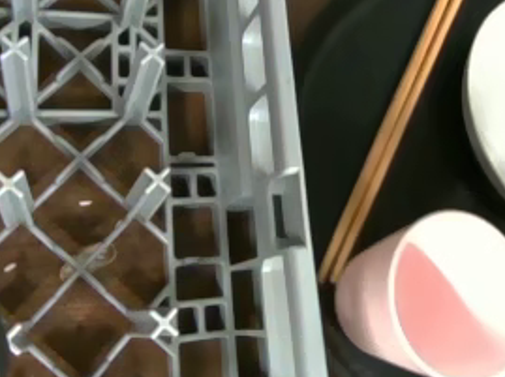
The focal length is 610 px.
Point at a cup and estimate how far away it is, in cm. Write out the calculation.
Location: (436, 295)
Edge pixels: (410, 371), (470, 215)
Size in the image = √((470 − 410)² + (371 − 215)²) = 167 px
Physical size ≈ 8.0 cm
Depth = focal length × physical size ÷ size in the image = 610 × 8.0 ÷ 167 = 29.2 cm
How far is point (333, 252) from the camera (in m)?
0.348
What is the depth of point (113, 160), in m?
0.317
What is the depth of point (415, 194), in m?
0.383
